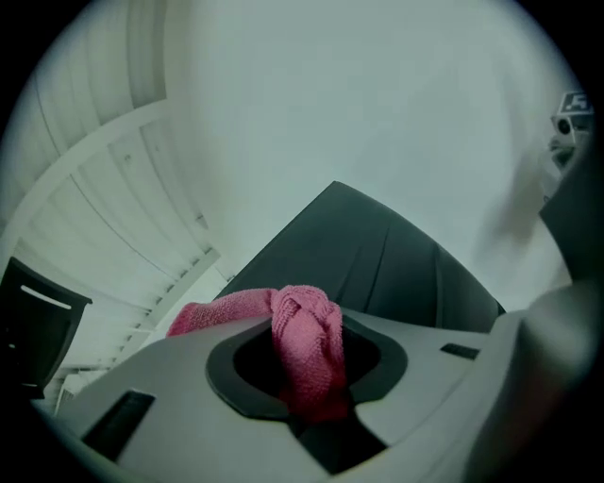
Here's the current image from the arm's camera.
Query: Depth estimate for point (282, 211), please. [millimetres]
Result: 550 millimetres
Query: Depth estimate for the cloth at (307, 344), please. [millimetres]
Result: 71 millimetres
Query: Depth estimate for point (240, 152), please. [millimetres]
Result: 462 millimetres
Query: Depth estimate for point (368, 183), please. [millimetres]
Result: 309 millimetres
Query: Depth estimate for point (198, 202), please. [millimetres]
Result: 1065 millimetres
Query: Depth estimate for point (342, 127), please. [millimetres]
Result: 264 millimetres
